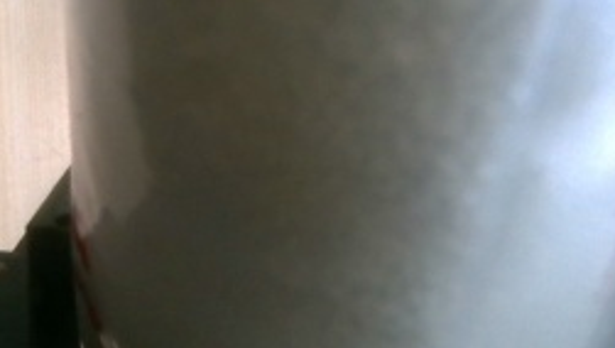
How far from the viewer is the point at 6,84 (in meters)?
0.183

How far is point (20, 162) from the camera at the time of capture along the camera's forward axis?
7.52 inches

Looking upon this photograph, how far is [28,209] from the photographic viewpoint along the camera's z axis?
0.641 feet

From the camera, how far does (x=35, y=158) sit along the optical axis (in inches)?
7.81

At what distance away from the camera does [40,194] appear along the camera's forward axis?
20.2cm

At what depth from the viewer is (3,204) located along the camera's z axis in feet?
0.603

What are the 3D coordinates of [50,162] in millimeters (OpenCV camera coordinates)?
(-106, -4, 206)

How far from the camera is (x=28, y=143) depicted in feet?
0.638

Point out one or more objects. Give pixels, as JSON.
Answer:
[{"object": "bag", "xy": [393, 136]}]

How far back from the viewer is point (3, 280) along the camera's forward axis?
64mm
